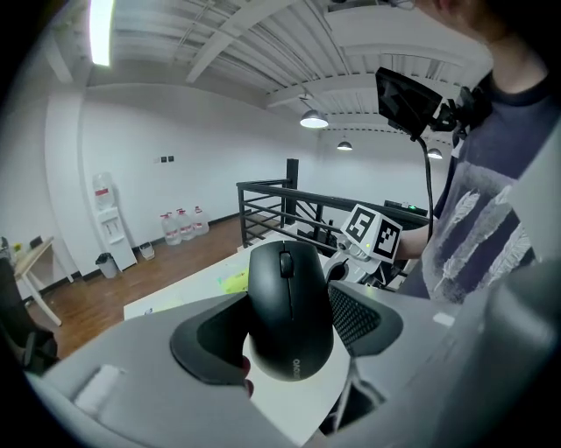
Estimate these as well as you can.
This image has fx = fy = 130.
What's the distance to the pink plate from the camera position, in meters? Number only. not in view
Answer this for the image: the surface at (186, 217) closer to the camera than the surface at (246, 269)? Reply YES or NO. NO
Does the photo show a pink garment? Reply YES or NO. NO
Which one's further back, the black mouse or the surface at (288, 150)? surface at (288, 150)
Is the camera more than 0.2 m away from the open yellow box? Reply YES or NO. not in view
